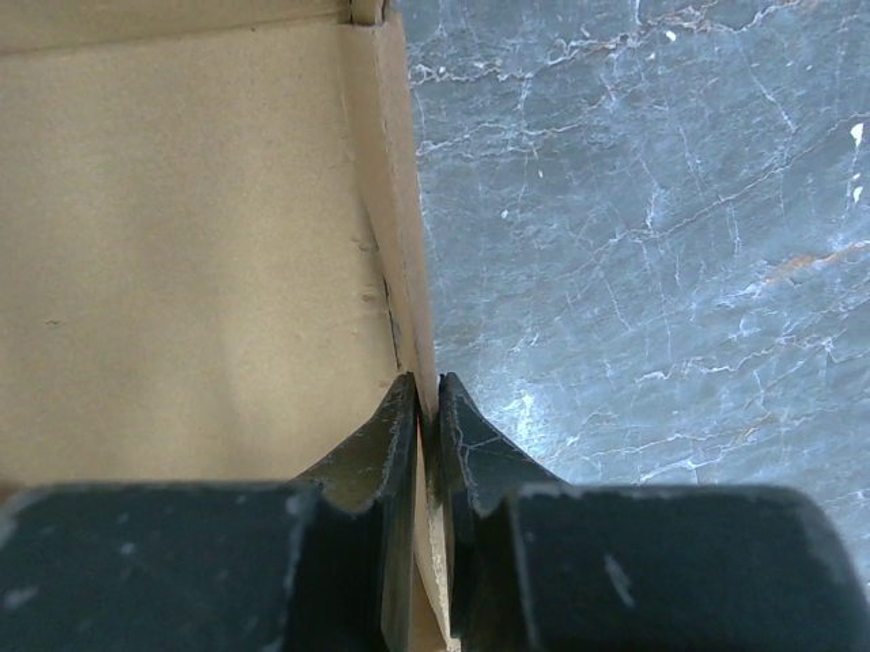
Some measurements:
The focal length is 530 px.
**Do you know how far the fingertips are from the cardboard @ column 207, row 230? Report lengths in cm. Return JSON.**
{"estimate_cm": 7.4}

